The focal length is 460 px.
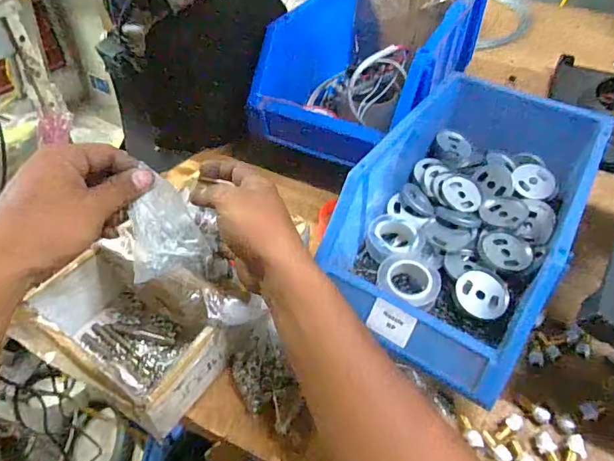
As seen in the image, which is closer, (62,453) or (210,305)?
(210,305)

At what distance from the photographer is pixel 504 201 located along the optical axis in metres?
0.515

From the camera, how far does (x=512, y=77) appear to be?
2.648 ft

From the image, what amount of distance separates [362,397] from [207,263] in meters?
0.190

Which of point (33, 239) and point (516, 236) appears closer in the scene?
point (33, 239)

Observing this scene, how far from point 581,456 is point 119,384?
0.360 meters

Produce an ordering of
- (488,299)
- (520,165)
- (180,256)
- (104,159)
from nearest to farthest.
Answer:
1. (104,159)
2. (180,256)
3. (488,299)
4. (520,165)

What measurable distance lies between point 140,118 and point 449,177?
401 millimetres

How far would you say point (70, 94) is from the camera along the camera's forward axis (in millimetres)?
2116

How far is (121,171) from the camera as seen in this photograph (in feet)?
1.154

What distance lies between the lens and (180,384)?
365 millimetres

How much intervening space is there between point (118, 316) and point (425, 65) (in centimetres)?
41.6

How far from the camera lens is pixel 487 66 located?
0.854 metres

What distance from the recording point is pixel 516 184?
538 millimetres

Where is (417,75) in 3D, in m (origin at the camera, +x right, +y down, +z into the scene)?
(0.123, -0.172, 0.491)

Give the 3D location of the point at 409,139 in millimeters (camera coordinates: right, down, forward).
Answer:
(119, -105, 515)

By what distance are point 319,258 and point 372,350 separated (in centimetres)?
13.1

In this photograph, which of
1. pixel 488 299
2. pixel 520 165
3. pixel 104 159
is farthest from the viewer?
pixel 520 165

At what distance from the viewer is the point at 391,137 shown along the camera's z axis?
0.466 metres

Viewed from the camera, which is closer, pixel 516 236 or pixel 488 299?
pixel 488 299

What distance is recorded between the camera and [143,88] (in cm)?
57.6

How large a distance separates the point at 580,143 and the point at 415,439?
40.5 centimetres

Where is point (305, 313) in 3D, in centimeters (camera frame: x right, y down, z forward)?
(0.0, 5.7, 32.4)
